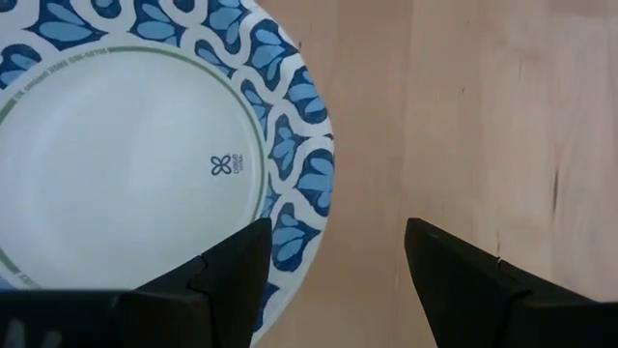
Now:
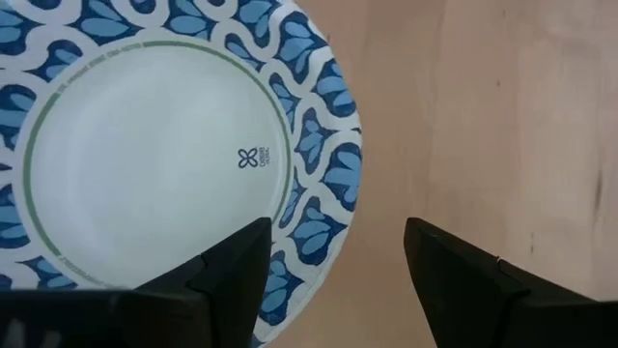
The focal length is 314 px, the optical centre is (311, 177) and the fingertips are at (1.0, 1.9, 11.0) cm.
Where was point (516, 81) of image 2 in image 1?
[478, 88]
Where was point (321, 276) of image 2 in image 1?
[296, 283]
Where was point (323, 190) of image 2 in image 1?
[297, 197]
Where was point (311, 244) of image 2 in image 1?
[286, 250]
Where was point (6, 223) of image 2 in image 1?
out of view
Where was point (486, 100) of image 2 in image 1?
[451, 105]
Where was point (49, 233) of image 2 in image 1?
[4, 246]
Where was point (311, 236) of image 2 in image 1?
[286, 242]
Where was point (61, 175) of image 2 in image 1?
[18, 184]
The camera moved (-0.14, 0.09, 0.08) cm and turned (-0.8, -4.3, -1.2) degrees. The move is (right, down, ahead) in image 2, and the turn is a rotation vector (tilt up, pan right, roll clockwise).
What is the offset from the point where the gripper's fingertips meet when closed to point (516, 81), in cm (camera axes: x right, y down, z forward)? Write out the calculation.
Same point in image 1: (478, 88)
Lens distortion: small
With the camera's turn undone = (478, 88) rotated by (0.8, 4.3, 1.2) degrees = (512, 83)
Parallax in x = 512 - 516 = -4 px, too small to triangulate
Depth by eye ≈ 19.8 cm
Right of the camera ≈ 13.1 cm
Down from the camera ≈ -6.1 cm
Offset = (right, down, depth) - fingertips = (13.1, -6.1, 19.8) - (1.0, 1.9, 11.0) = (12.1, -8.0, 8.8) cm
Would the fingertips close on that exact spot? no
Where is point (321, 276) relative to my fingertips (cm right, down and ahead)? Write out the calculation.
Same point in image 1: (296, 283)
Lens distortion: small
With the camera's turn undone = (296, 283) rotated by (0.8, 4.3, 1.2) degrees = (317, 278)
Parallax in x = 317 - 321 = -4 px, too small to triangulate
Depth by eye ≈ 12.7 cm
Right of the camera = (x - centre x) · depth / focal length = (321 - 311) · 12.7 / 314 = 0.4 cm
Down from the camera = (y - centre y) · depth / focal length = (276 - 177) · 12.7 / 314 = 4.0 cm
Offset = (right, down, depth) - fingertips = (0.4, 4.0, 12.7) - (1.0, 1.9, 11.0) = (-0.6, 2.1, 1.7) cm
Would the fingertips close on that exact spot? no
